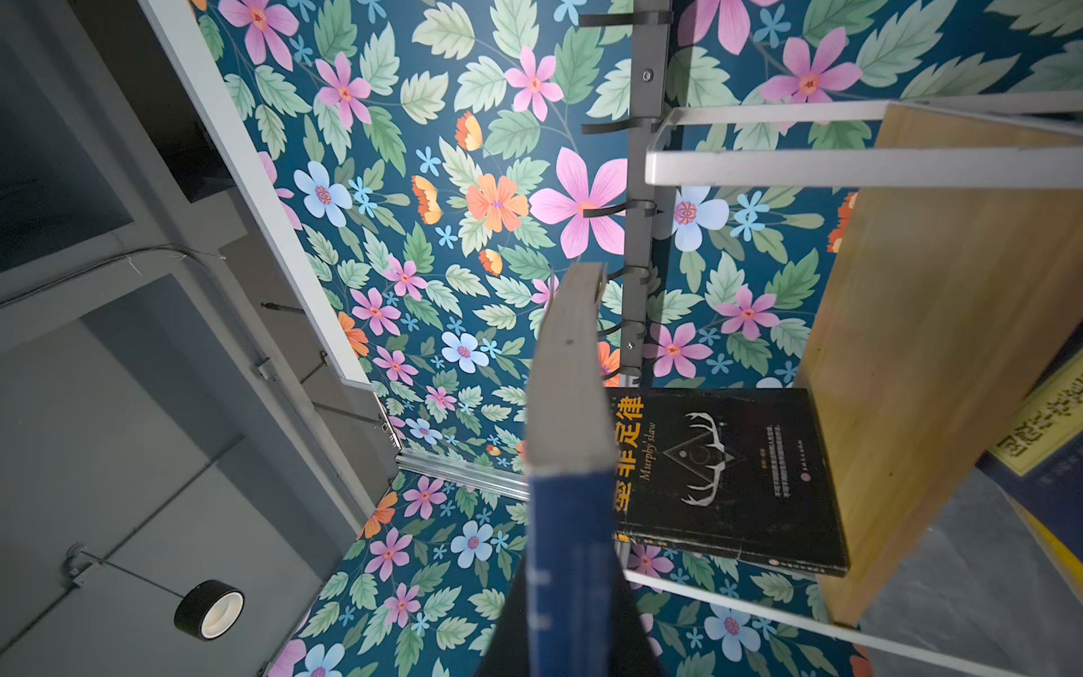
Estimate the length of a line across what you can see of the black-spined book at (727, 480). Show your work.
True size ≈ 14.4 cm
Edge pixels: (727, 389), (727, 556)
Apparent size = 556 − 389 = 167 px
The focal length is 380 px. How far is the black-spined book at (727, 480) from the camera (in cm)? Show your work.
Depth = focal length × true size / apparent size = 380 × 14.4 / 167 = 32.8 cm
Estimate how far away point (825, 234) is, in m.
0.41
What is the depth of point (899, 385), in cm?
22.3
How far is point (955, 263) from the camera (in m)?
0.19
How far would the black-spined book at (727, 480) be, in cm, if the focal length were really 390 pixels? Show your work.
Depth = focal length × true size / apparent size = 390 × 14.4 / 167 = 33.6 cm
